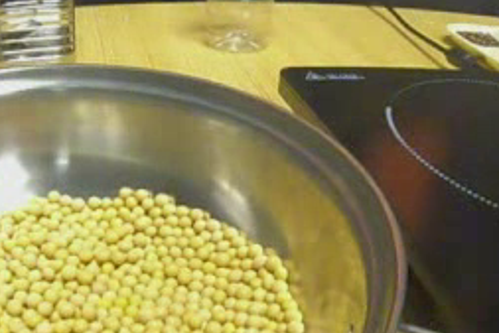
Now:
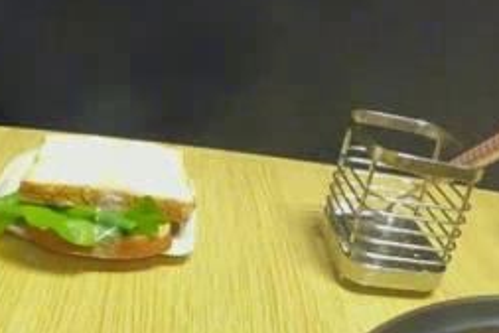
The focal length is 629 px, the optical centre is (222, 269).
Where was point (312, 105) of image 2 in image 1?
out of view
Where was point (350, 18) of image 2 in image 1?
out of view
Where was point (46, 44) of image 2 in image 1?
out of view
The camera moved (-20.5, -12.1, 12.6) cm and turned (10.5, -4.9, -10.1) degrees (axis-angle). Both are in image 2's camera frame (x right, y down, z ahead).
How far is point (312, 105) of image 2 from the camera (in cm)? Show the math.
In image 1: out of view, so can't triangulate
Estimated depth ≈ 68.1 cm
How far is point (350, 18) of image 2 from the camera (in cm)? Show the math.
In image 1: out of view, so can't triangulate
Estimated depth ≈ 61.5 cm
